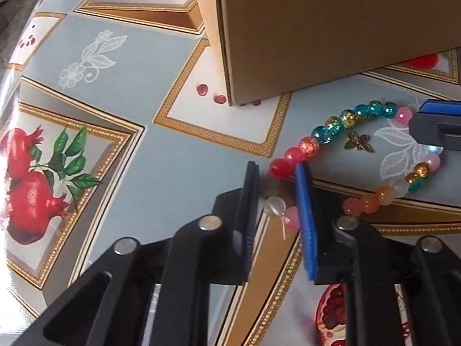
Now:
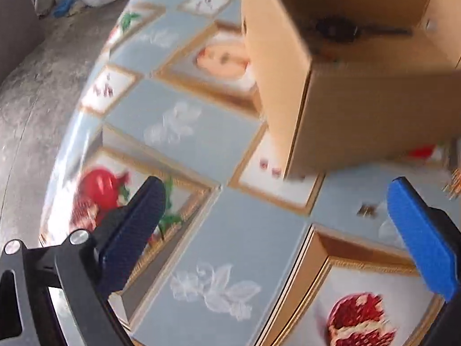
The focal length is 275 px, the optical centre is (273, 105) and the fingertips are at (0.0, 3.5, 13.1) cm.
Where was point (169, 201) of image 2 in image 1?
[83, 156]
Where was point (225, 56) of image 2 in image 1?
out of view
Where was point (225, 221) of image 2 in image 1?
[149, 177]
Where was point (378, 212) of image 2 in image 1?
[375, 144]
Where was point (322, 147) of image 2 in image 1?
[271, 40]
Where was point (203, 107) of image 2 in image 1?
[129, 32]
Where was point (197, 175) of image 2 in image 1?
[116, 116]
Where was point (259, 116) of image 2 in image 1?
[197, 31]
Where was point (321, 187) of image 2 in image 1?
[286, 115]
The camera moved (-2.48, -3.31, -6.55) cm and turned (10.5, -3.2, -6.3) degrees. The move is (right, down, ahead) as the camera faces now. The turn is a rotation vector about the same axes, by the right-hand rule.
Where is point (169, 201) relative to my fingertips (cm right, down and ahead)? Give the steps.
In image 1: (83, 156)
Lens distortion: too large to triangulate
Estimated depth ≈ 19.2 cm
Right of the camera ≈ -8.0 cm
Down from the camera ≈ 7.3 cm
From the fingertips = (right, down, depth) - fingertips = (-8.0, 7.3, 19.2) - (0.0, 3.5, 13.1) = (-8.0, 3.8, 6.1) cm
Is that point where the fingertips would close? no
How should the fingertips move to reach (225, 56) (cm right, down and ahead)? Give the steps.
In image 1: out of view, so can't triangulate
Estimated depth ≈ 31.2 cm
Right of the camera ≈ -5.5 cm
Down from the camera ≈ -5.8 cm
From the fingertips = (right, down, depth) - fingertips = (-5.5, -5.8, 31.2) - (0.0, 3.5, 13.1) = (-5.5, -9.3, 18.1) cm
Is that point where the fingertips would close? no
